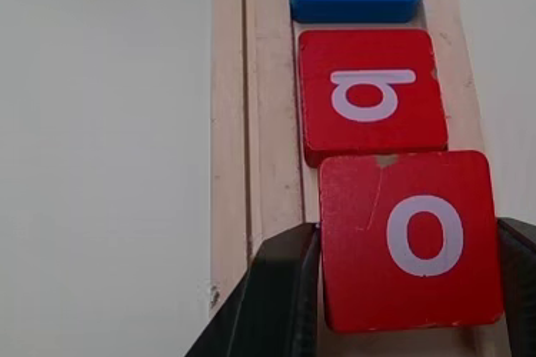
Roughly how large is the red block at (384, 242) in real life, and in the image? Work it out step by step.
Real size ≈ 3.0 cm
Edges: (322, 247), (496, 234)
Apparent size = √((496 - 322)² + (247 - 234)²) = 174 px
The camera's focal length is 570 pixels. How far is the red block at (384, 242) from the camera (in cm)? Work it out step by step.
Depth = focal length × real size / apparent size = 570 × 3.0 / 174 = 9.8 cm
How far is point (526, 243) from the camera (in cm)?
8.7
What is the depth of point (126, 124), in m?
0.14
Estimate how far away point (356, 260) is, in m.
0.09
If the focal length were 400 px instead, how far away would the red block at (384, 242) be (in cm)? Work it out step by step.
Depth = focal length × real size / apparent size = 400 × 3.0 / 174 = 6.9 cm
